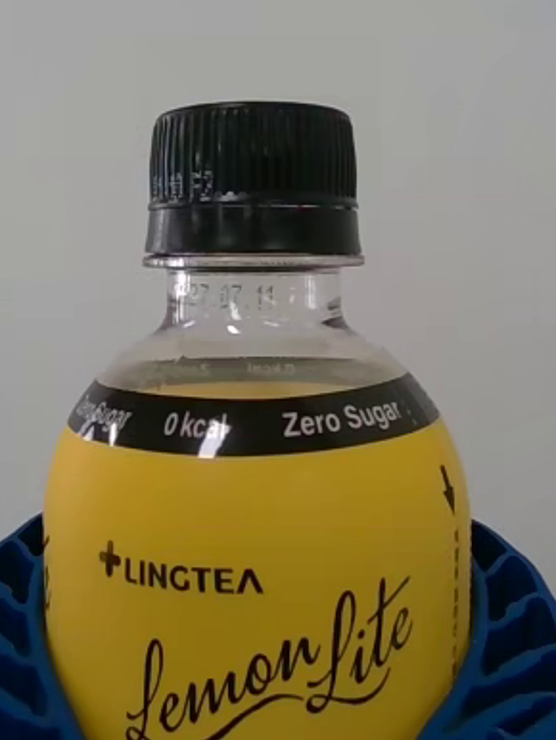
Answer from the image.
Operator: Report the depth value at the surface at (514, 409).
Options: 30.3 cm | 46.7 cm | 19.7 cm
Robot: 30.3 cm
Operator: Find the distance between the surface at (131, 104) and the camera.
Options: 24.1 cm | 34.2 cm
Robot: 34.2 cm
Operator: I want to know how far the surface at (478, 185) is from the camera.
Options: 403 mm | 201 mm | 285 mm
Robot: 285 mm
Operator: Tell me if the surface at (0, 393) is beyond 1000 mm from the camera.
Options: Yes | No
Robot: No
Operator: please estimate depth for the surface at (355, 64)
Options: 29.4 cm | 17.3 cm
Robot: 29.4 cm
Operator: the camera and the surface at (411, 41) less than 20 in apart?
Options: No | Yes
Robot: Yes
